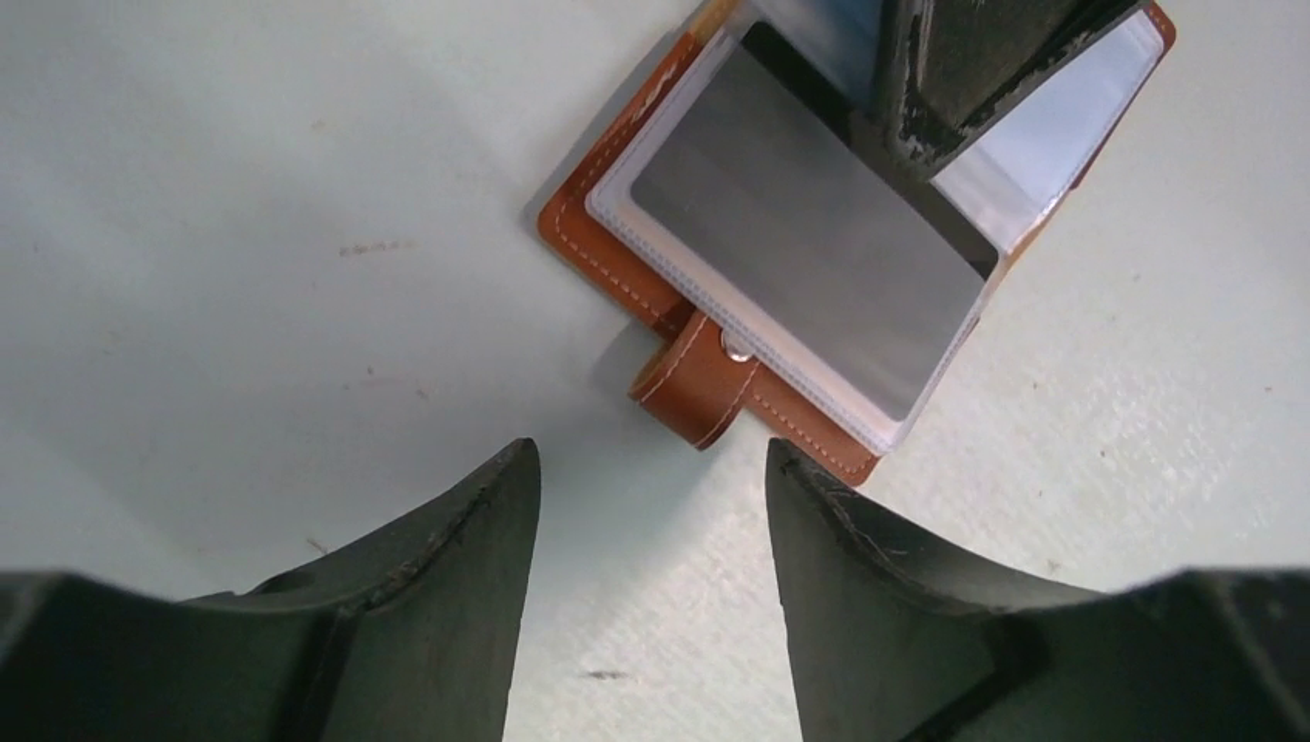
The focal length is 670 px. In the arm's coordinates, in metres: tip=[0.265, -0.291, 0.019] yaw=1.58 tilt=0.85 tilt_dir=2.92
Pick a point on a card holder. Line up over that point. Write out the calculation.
Card holder: pixel (706, 379)
Going straight down, the gripper lands at: (640, 444)
Error right in the image ≈ 0.013 m
Error up in the image ≈ 0.017 m
Image right, in the arm's axes = (cos(yaw), sin(yaw)) = (cos(1.58), sin(1.58)) = (-0.009, 1.000)
Image up, in the arm's axes = (-sin(yaw), cos(yaw)) = (-1.000, -0.009)
Move = error right × image right + error up × image up = 0.013 × (-0.009, 1.000) + 0.017 × (-1.000, -0.009) = (-0.017, 0.013) m
New position = tip + move = (0.265, -0.291) + (-0.017, 0.013) = (0.248, -0.278) m
Length of the move = √((-0.017)² + 0.013²) = 0.021 m
Lined up before the move (within 0.02 m)? 0.021 ≥ 0.02, so no
